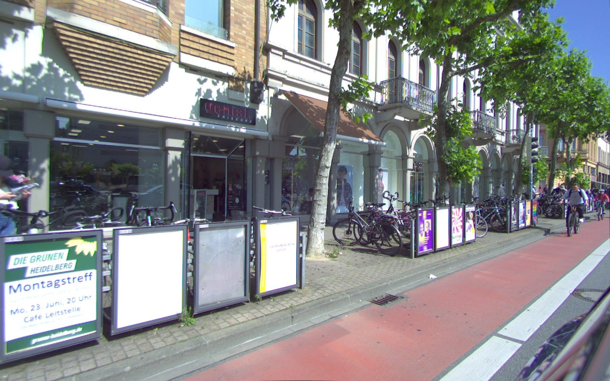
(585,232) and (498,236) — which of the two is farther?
(585,232)

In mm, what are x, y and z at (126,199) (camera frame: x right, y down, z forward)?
(-4905, 341, 8872)

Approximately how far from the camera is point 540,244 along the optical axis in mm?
8567

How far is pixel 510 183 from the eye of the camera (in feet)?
79.6

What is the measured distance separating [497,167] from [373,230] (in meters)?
20.4

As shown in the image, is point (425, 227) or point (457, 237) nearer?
point (425, 227)

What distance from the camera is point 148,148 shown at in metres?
7.43

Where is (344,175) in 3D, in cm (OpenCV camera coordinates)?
(176, -43, 1266)

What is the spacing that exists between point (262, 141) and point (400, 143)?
25.8 feet

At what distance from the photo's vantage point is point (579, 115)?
1699 centimetres

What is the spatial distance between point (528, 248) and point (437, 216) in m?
3.32

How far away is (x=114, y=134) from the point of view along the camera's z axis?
458 inches

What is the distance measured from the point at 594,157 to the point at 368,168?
54119 mm

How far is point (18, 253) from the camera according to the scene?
5.83m

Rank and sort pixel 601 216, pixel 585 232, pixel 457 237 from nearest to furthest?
1. pixel 457 237
2. pixel 585 232
3. pixel 601 216

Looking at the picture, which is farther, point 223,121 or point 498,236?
point 498,236

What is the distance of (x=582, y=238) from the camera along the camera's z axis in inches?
383

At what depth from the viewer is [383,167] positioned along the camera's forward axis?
14.8m

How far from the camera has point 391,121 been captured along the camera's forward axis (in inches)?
533

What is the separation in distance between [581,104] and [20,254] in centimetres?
2115

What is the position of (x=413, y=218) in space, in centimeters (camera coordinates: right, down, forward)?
(235, 64, 657)

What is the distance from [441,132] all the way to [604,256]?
4.95m

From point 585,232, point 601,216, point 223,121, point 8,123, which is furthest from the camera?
point 601,216
